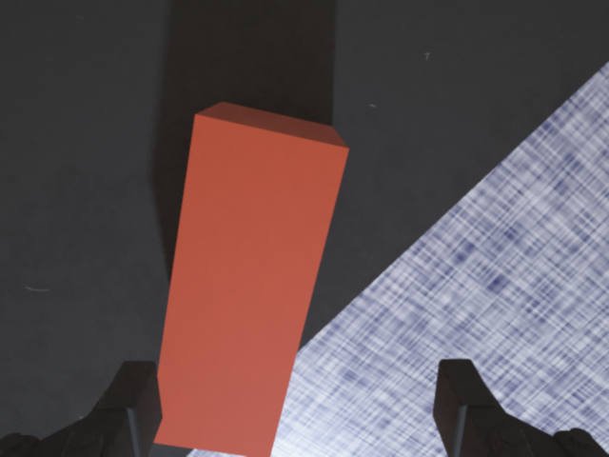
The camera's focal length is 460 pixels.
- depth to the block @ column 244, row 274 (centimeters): 14
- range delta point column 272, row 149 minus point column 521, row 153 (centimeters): -6
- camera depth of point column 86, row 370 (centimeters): 21
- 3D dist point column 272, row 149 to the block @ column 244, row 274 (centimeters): 4
